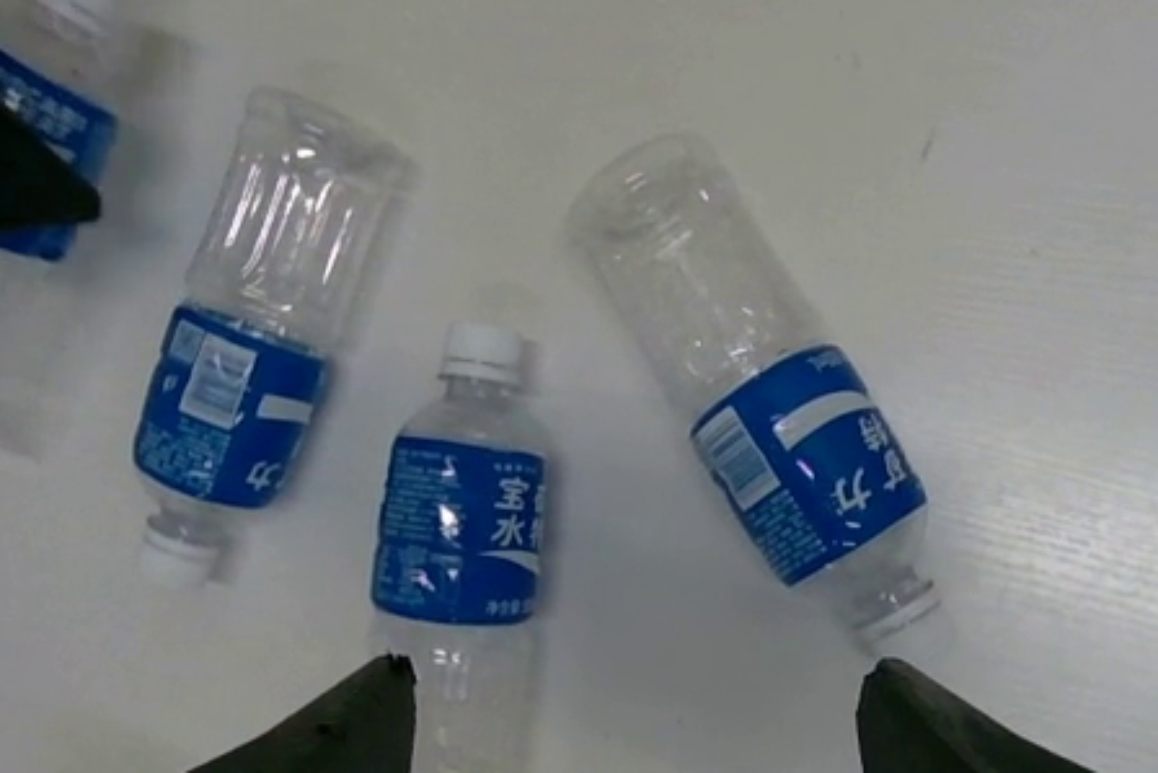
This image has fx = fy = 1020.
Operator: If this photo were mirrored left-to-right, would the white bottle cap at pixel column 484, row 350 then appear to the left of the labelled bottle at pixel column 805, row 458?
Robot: no
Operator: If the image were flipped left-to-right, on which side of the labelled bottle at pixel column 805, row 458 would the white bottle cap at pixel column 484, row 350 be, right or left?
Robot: right
